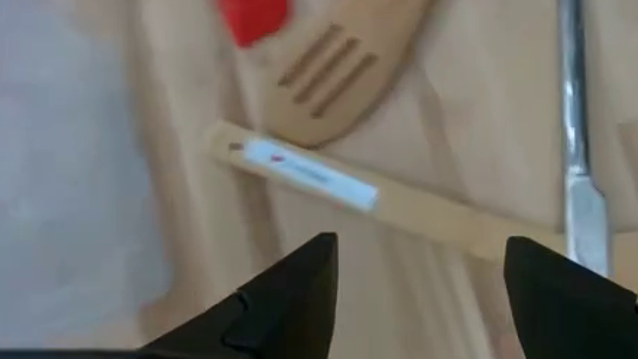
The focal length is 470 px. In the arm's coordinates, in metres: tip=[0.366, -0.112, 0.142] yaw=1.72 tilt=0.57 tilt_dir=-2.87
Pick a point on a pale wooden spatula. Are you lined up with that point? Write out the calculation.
Pale wooden spatula: at (495, 226)
Going straight down, the gripper lands at: (422, 276)
Offset right in the image ≈ 0.038 m
Offset up in the image ≈ 0.026 m
Image right, in the arm's axes = (cos(yaw), sin(yaw)) = (cos(1.72), sin(1.72)) = (-0.149, 0.989)
Image up, in the arm's axes = (-sin(yaw), cos(yaw)) = (-0.989, -0.149)
Move = offset right * image right + offset up * image up = 0.038 * (-0.149, 0.989) + 0.026 * (-0.989, -0.149) = (-0.031, 0.034) m
Target = tip + move = (0.366, -0.112) + (-0.031, 0.034) = (0.335, -0.078) m
Length of the move = sqrt((-0.031)^2 + 0.034^2) = 0.046 m
Lined up (within 0.02 m)? 0.046 >= 0.02, so no
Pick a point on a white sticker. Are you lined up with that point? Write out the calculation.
White sticker: at (310, 171)
Going straight down, the gripper lands at: (422, 276)
Offset right in the image ≈ -0.058 m
Offset up in the image ≈ 0.055 m
Image right, in the arm's axes = (cos(yaw), sin(yaw)) = (cos(1.72), sin(1.72)) = (-0.149, 0.989)
Image up, in the arm's axes = (-sin(yaw), cos(yaw)) = (-0.989, -0.149)
Move = offset right * image right + offset up * image up = -0.058 * (-0.149, 0.989) + 0.055 * (-0.989, -0.149) = (-0.046, -0.066) m
Target = tip + move = (0.366, -0.112) + (-0.046, -0.066) = (0.320, -0.178) m
Length of the move = sqrt((-0.046)^2 + (-0.066)^2) = 0.080 m
Lined up (within 0.02 m)? 0.080 >= 0.02, so no
